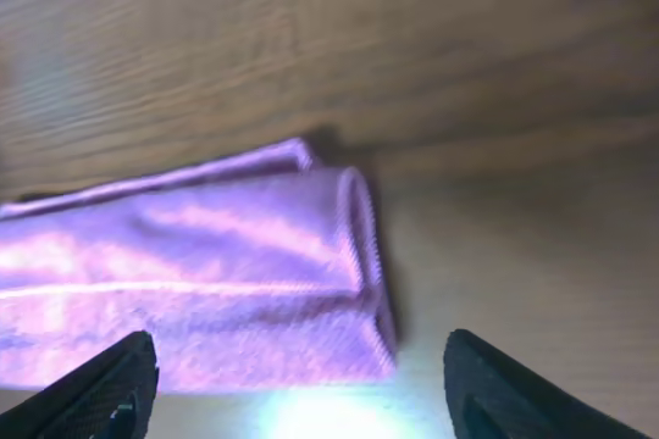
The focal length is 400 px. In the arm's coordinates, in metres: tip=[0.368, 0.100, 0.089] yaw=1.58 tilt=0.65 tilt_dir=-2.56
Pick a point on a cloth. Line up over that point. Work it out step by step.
Cloth: pixel (212, 254)
Where the gripper would land: (365, 320)
Error right in the picture ≈ -0.077 m
Error up in the picture ≈ 0.028 m
Picture right, in the arm's axes = (cos(yaw), sin(yaw)) = (cos(1.58), sin(1.58)) = (-0.009, 1.000)
Picture up, in the arm's axes = (-sin(yaw), cos(yaw)) = (-1.000, -0.009)
Move = error right · picture right + error up · picture up = -0.077 · (-0.009, 1.000) + 0.028 · (-1.000, -0.009) = (-0.027, -0.077) m
New position = tip + move = (0.368, 0.100) + (-0.027, -0.077) = (0.341, 0.023) m
Distance to move = √((-0.027)² + (-0.077)²) = 0.082 m
Lined up to begin with (within 0.02 m)? 0.082 ≥ 0.02, so no
